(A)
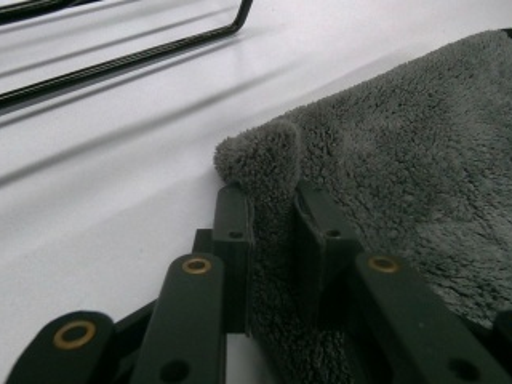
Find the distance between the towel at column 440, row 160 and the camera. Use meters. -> 0.115
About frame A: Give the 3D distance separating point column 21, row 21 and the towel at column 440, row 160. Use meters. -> 0.157
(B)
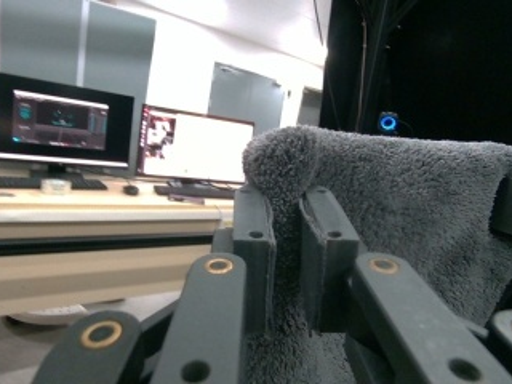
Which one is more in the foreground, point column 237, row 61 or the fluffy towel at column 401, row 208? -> fluffy towel at column 401, row 208
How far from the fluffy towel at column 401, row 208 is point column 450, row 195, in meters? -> 0.028
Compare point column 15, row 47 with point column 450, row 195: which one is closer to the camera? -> point column 450, row 195
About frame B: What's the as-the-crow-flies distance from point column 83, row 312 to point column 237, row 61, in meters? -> 3.904
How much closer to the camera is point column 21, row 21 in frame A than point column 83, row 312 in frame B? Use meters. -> 1.553
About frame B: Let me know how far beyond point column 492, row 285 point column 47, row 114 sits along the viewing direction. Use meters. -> 1.310
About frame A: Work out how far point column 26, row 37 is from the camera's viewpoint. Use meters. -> 0.123
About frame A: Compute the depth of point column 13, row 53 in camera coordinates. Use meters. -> 0.119
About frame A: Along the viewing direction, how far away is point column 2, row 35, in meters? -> 0.120
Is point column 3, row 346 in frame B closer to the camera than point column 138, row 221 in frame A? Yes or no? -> no
